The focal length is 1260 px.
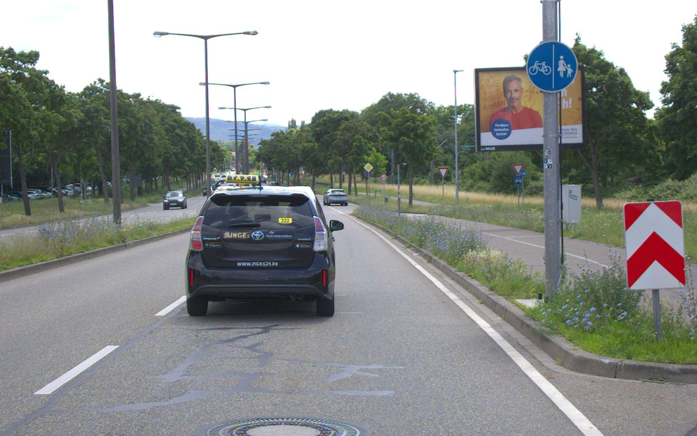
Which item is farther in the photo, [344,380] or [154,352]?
[154,352]

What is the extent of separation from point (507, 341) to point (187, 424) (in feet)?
17.6

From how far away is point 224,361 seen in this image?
37.2 feet

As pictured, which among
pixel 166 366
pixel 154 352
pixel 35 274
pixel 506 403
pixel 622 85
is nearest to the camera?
pixel 506 403

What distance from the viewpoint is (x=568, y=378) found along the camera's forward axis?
10.5 metres

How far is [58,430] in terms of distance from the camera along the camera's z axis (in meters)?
8.03

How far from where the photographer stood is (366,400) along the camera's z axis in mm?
9312

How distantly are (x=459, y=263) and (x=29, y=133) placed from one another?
170 feet

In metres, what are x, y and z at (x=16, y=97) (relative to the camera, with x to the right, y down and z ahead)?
(-18.30, -6.60, 69.60)

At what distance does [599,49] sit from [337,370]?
70.9 metres

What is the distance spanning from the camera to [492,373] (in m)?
10.8

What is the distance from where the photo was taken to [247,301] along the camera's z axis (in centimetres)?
1348

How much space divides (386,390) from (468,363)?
1.75 m

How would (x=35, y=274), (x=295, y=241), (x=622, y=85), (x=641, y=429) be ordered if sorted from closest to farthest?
(x=641, y=429) → (x=295, y=241) → (x=35, y=274) → (x=622, y=85)

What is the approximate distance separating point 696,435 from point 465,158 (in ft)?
221

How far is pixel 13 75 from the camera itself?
228 ft

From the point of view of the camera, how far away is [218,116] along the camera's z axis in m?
68.7

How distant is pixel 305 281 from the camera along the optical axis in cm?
1364

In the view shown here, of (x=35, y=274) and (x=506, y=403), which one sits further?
(x=35, y=274)

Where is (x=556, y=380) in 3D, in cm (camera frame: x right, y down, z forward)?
(172, 133, 1046)

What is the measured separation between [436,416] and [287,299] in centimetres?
505

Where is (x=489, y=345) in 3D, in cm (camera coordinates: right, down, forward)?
(141, 127, 1266)

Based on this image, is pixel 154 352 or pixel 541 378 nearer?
pixel 541 378
